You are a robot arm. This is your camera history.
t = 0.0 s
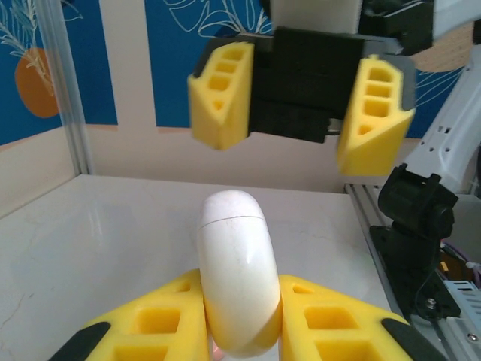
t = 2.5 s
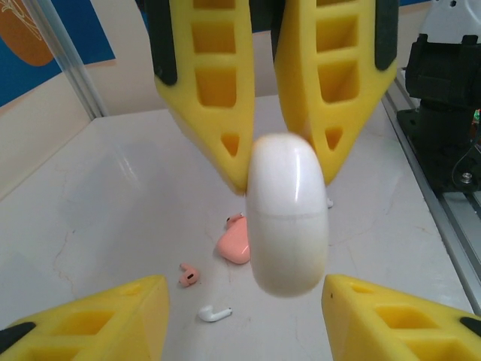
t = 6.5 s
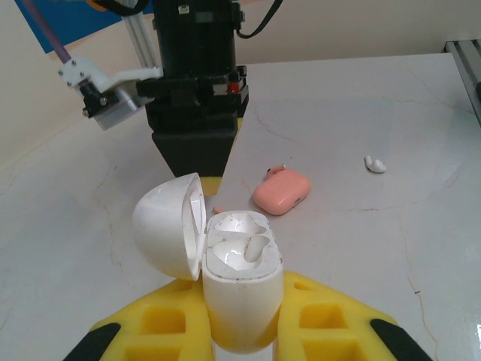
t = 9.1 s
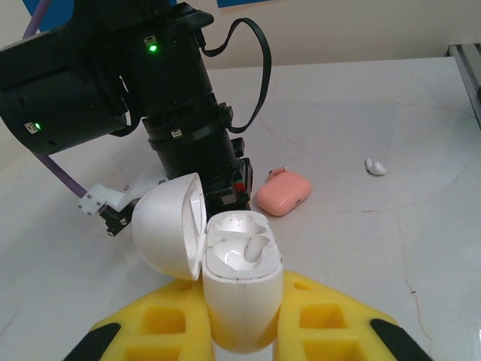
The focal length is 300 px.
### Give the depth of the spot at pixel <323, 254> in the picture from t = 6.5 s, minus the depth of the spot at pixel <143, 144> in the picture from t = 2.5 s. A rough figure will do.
-35 cm

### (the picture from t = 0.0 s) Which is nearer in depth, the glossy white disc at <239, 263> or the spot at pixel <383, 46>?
the glossy white disc at <239, 263>

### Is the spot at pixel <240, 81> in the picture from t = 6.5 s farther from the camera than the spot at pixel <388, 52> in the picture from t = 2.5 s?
yes

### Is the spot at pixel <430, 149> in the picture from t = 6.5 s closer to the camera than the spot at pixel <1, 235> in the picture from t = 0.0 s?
yes

